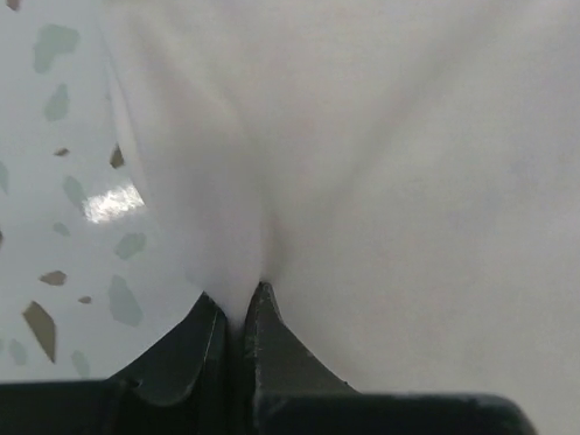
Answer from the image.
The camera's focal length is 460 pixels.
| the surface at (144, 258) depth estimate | 17.9 cm |
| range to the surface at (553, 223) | 17.1 cm |
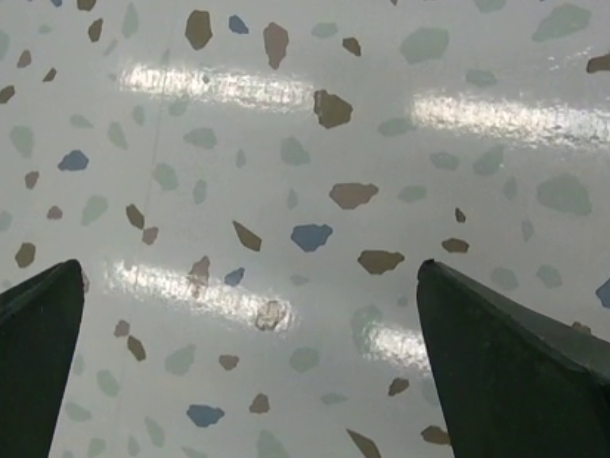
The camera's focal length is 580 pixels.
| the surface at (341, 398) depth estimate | 26.0 cm |
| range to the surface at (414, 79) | 24.4 cm |
